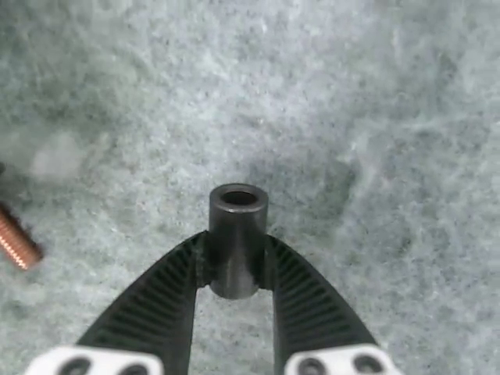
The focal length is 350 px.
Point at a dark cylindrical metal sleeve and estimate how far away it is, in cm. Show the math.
Position in the image: (238, 205)
Edges: (233, 299), (240, 183)
Span in pixels = √((240 − 233)² + (299 − 183)²) = 116 px
Real span ≈ 3.9 cm
Distance = focal length × real span ÷ span in pixels = 350 × 3.9 ÷ 116 = 11.8 cm
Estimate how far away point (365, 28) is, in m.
0.132
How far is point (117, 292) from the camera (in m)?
0.140
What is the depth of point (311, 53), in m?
0.132
